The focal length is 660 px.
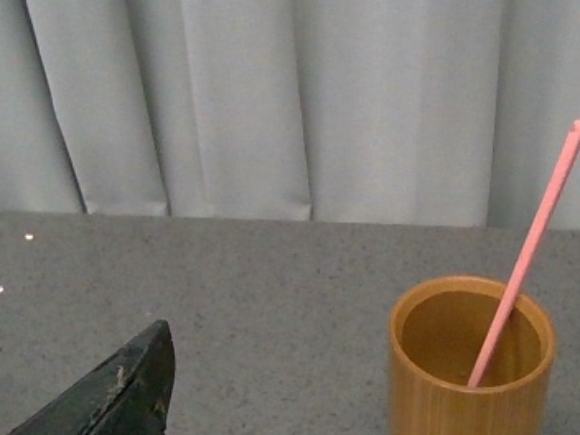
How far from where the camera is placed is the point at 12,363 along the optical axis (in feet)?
1.688

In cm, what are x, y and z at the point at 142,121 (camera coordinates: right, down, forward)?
(-13.2, -8.8, 61.6)

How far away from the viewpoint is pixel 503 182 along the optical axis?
62.1cm

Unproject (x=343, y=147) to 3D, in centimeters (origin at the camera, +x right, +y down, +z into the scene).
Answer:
(5.1, -6.6, 61.4)

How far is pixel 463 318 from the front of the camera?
0.356 metres

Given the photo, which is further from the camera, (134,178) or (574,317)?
(134,178)

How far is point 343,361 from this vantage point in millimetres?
483

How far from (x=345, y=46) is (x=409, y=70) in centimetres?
6.0

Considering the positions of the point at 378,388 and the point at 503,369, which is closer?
the point at 503,369

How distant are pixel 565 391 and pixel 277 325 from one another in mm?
219

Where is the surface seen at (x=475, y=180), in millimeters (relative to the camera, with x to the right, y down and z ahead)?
(173, -34, 597)

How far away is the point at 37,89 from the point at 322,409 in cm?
38.3

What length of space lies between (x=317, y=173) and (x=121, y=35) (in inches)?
8.40

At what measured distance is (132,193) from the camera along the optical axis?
2.167 ft

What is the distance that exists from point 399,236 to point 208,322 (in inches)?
7.57

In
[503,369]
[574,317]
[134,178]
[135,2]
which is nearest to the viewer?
[503,369]

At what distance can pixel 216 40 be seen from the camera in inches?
21.21

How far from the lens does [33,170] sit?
2.175ft

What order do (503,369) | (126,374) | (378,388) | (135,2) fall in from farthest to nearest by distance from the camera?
(135,2), (378,388), (503,369), (126,374)

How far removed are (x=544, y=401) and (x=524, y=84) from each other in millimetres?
345

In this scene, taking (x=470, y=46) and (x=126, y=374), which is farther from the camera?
(x=470, y=46)

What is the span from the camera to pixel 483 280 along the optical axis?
0.346 metres

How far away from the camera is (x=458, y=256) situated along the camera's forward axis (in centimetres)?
57.4
